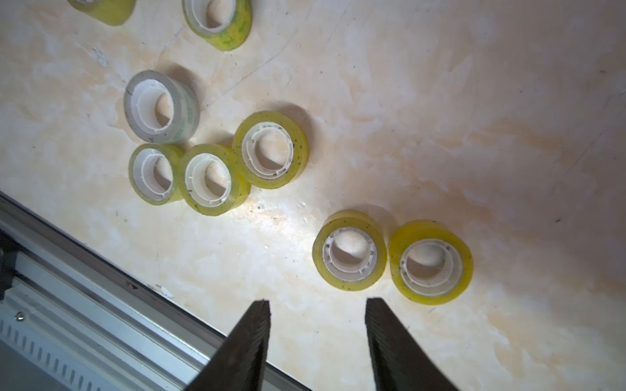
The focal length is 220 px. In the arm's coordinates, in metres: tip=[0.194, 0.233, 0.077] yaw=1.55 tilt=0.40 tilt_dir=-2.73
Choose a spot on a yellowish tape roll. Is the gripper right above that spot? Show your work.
Yellowish tape roll: at (431, 262)
Going straight down, the gripper lands at: (328, 265)
Error right in the image ≈ 0.070 m
Error up in the image ≈ 0.000 m
Image right, in the arm's axes = (cos(yaw), sin(yaw)) = (cos(1.55), sin(1.55)) = (0.021, 1.000)
Image up, in the arm's axes = (-sin(yaw), cos(yaw)) = (-1.000, 0.021)
Move = error right · image right + error up · image up = 0.070 · (0.021, 1.000) + 0.000 · (-1.000, 0.021) = (0.001, 0.070) m
New position = tip + move = (0.194, 0.233) + (0.001, 0.070) = (0.195, 0.303) m
Distance to move = √(0.001² + 0.070²) = 0.070 m
Lined up (within 0.02 m)? 0.070 ≥ 0.02, so no
